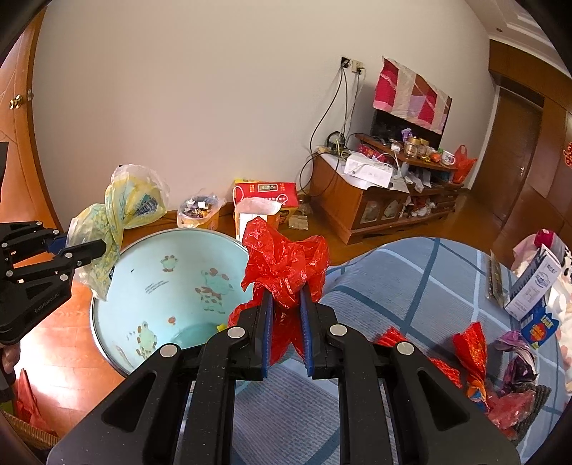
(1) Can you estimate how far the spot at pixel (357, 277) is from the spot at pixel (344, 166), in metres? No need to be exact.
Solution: 1.00 metres
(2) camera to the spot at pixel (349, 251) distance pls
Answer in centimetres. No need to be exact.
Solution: 123 centimetres
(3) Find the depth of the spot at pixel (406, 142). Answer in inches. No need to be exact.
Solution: 43 inches
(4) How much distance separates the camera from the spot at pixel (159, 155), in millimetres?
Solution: 1004 millimetres
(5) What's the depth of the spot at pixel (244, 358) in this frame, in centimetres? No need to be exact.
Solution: 7 centimetres
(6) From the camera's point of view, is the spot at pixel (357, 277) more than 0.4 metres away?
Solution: No
